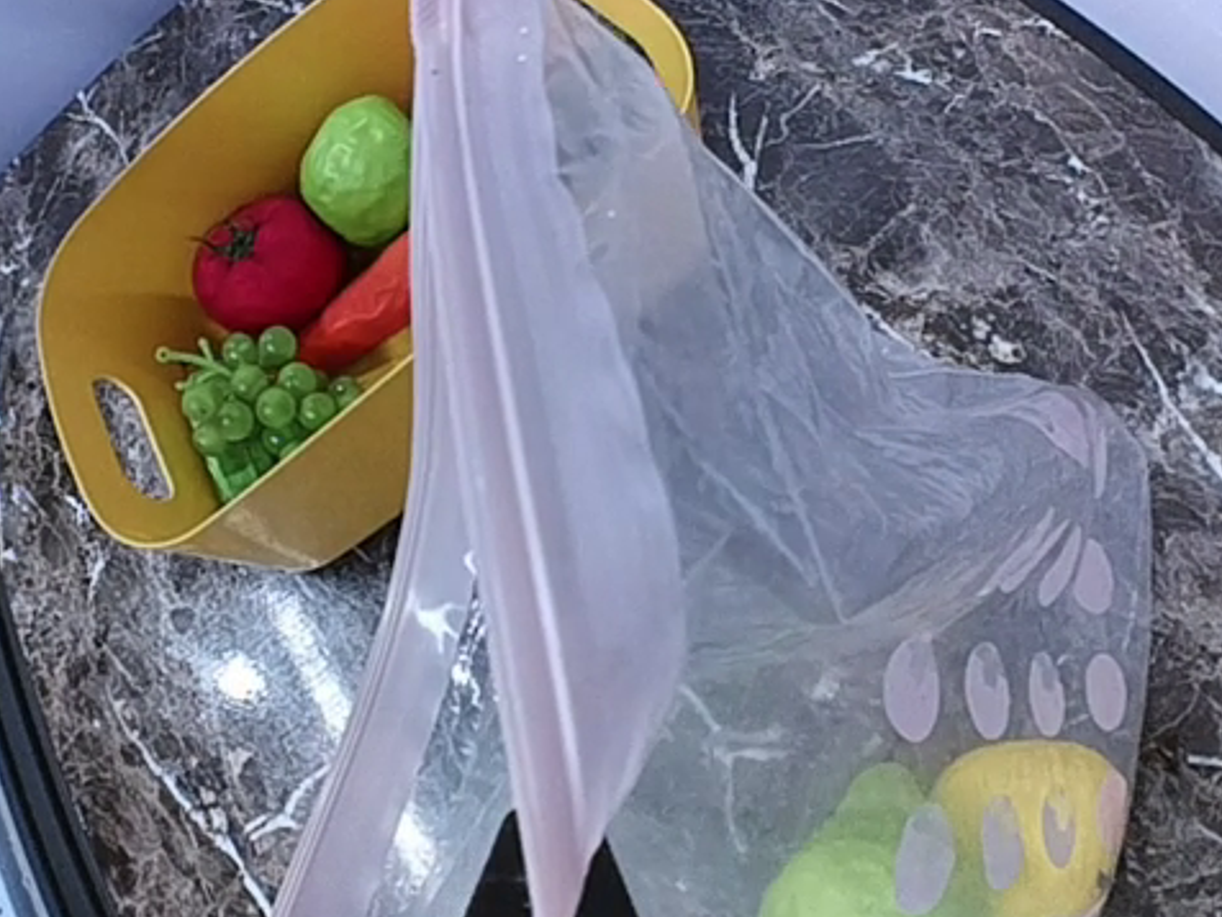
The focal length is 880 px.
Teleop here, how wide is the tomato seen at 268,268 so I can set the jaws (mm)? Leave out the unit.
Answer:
74
